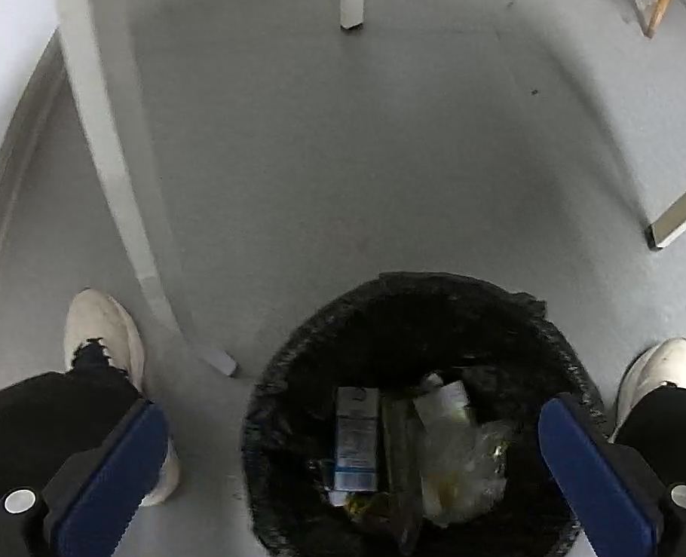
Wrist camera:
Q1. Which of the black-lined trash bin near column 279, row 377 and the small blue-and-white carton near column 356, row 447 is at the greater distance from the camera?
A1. In terms of distance to the camera, between the black-lined trash bin near column 279, row 377 and the small blue-and-white carton near column 356, row 447 the larger belongs to the small blue-and-white carton.

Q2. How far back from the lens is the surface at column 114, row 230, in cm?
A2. The camera sees the surface at column 114, row 230 at a depth of 65.3 centimeters.

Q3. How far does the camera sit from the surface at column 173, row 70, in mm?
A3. The distance between the lens and the surface at column 173, row 70 is 781 millimeters.

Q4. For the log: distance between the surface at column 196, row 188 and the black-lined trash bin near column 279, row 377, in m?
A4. The actual distance between the surface at column 196, row 188 and the black-lined trash bin near column 279, row 377 is close to 0.452 meters.

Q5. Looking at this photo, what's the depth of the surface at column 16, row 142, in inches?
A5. The range from the camera to the surface at column 16, row 142 is 27.4 inches.

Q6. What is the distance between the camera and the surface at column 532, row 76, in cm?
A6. Measured from the camera, the surface at column 532, row 76 is 75.5 centimeters away.

